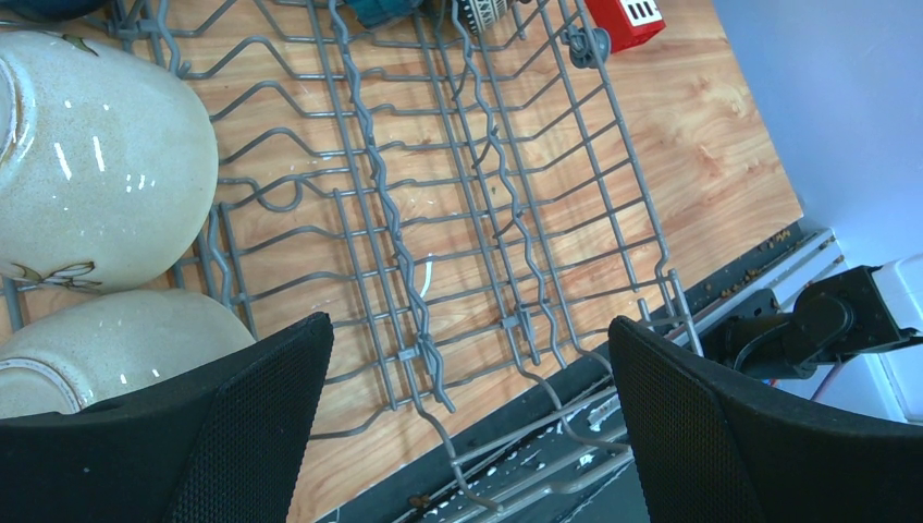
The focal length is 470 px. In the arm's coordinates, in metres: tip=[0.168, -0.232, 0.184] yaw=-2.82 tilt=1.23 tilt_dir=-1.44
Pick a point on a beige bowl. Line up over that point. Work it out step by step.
Beige bowl: pixel (136, 337)
Going straight down, the gripper lands at: (336, 367)
Offset right in the image: about -0.098 m
Offset up in the image: about -0.002 m
Image right, in the arm's axes = (cos(yaw), sin(yaw)) = (cos(-2.82), sin(-2.82)) = (-0.949, -0.316)
Image up, in the arm's axes = (-sin(yaw), cos(yaw)) = (0.316, -0.949)
Move = offset right * image right + offset up * image up = -0.098 * (-0.949, -0.316) + (-0.002) * (0.316, -0.949) = (0.092, 0.033) m
New position = tip + move = (0.168, -0.232) + (0.092, 0.033) = (0.260, -0.199) m
Distance to move = sqrt(0.092^2 + 0.033^2) = 0.098 m
Lined up before the move (within 0.02 m)? 0.098 >= 0.02, so no
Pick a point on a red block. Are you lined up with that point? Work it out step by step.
Red block: pixel (626, 22)
Going straight down, the gripper lands at: (336, 367)
Offset right in the image: about 0.240 m
Offset up in the image: about 0.355 m
Image right, in the arm's axes = (cos(yaw), sin(yaw)) = (cos(-2.82), sin(-2.82)) = (-0.949, -0.316)
Image up, in the arm's axes = (-sin(yaw), cos(yaw)) = (0.316, -0.949)
Move = offset right * image right + offset up * image up = 0.240 * (-0.949, -0.316) + 0.355 * (0.316, -0.949) = (-0.116, -0.413) m
New position = tip + move = (0.168, -0.232) + (-0.116, -0.413) = (0.052, -0.645) m
Distance to move = sqrt((-0.116)^2 + (-0.413)^2) = 0.429 m
Lined up (within 0.02 m)? 0.429 >= 0.02, so no
